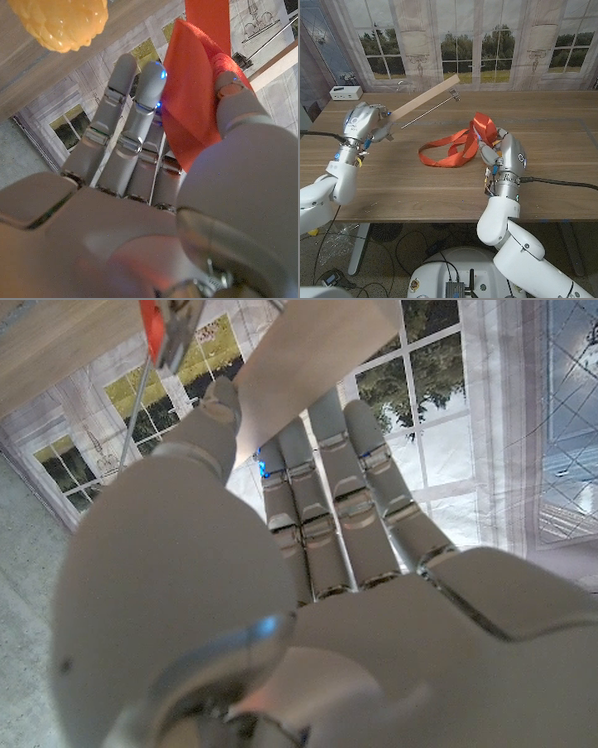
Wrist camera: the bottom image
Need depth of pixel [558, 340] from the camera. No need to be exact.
18 inches or so.
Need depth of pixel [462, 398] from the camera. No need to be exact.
20 inches or so.
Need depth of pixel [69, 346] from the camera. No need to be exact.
18 inches or so.
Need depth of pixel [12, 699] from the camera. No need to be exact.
29 inches or so.
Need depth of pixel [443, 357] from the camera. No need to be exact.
19 inches or so.
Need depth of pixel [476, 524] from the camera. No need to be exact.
23 inches or so.
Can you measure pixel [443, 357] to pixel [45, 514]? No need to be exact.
I'd say 48 inches.
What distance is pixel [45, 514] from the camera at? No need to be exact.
Looks like 35 inches.
